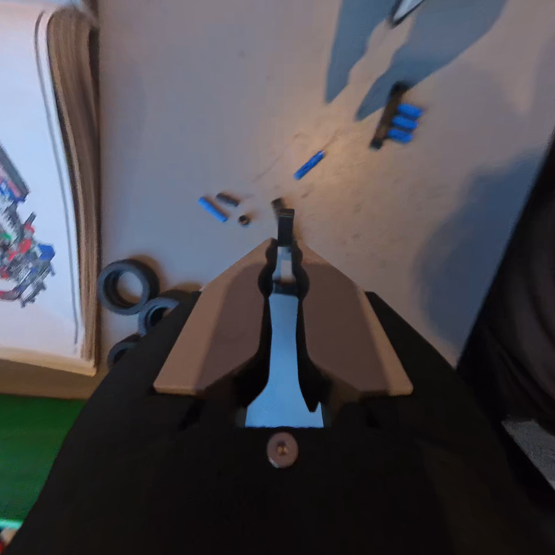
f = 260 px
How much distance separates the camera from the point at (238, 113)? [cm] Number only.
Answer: 18.1
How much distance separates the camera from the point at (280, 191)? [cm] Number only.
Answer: 18.8
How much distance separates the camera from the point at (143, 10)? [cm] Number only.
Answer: 17.4
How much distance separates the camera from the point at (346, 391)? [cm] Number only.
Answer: 6.5
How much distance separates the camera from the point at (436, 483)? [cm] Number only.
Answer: 4.6
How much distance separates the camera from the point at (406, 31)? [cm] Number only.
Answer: 15.7
